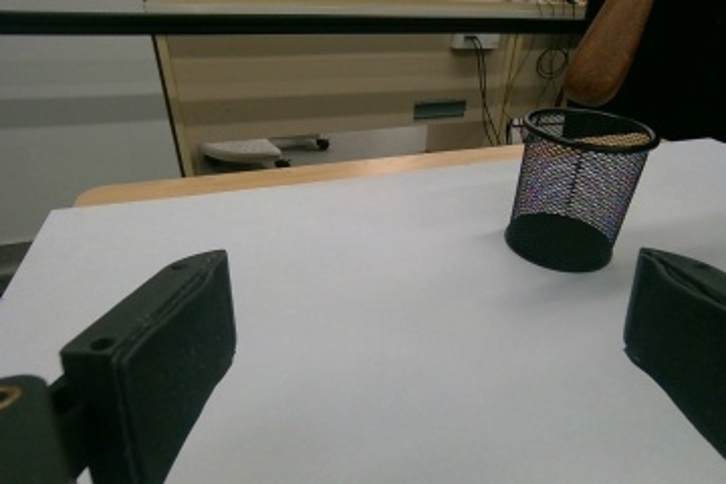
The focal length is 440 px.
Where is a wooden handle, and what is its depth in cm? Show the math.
Pixel: (601, 59)
Opposite edges: (585, 37), (632, 60)
Size in pixels = √((632 − 585)² + (60 − 37)²) = 52 px
True size ≈ 2.8 cm
Distance from the camera = focal length × true size / size in pixels = 440 × 2.8 / 52 = 23.7 cm
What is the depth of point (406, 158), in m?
0.565
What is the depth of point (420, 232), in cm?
36.7
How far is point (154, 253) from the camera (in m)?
0.325
